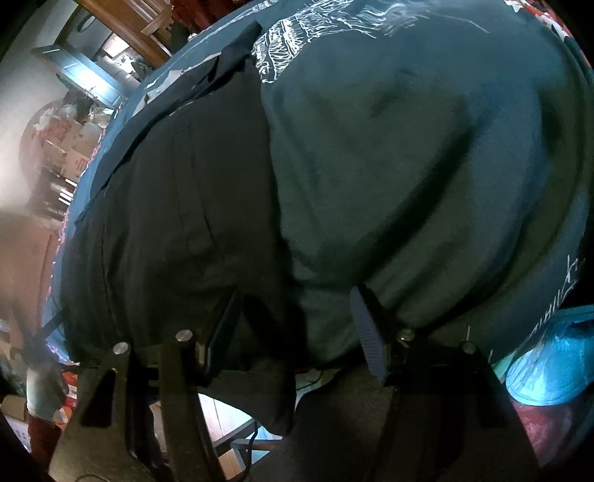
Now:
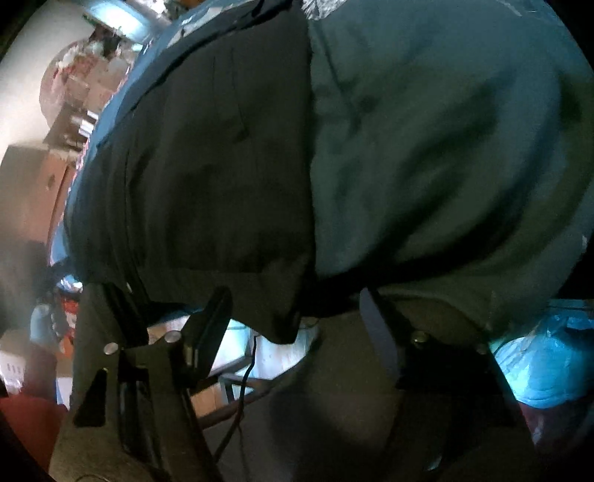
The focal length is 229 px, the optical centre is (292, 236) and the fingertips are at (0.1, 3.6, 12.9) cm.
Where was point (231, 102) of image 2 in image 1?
[192, 188]
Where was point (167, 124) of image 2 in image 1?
[135, 209]
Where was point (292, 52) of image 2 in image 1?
[250, 121]
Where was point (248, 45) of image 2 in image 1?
[206, 118]
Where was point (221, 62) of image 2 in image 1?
[180, 140]
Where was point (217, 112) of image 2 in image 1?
[178, 201]
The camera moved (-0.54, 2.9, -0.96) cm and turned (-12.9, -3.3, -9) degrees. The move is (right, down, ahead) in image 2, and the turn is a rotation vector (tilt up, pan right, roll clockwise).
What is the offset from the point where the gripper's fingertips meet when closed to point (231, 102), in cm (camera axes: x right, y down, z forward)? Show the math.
Match in image 1: (192, 188)
Lens distortion: too large to triangulate
Estimated depth ≈ 15.3 cm
Right of the camera ≈ -4.8 cm
Down from the camera ≈ -10.6 cm
From the fingertips = (right, down, depth) - fingertips = (-4.8, -10.6, 15.3) - (0.1, 3.6, 12.9) = (-4.9, -14.2, 2.4) cm
Would the fingertips close on that exact spot? no
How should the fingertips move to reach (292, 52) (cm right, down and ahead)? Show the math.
Match in image 1: (250, 121)
Lens distortion: too large to triangulate
Estimated depth ≈ 13.5 cm
Right of the camera ≈ 0.0 cm
Down from the camera ≈ -14.4 cm
From the fingertips = (right, down, depth) - fingertips = (0.0, -14.4, 13.5) - (0.1, 3.6, 12.9) = (-0.1, -18.0, 0.6) cm
Would the fingertips close on that exact spot? no
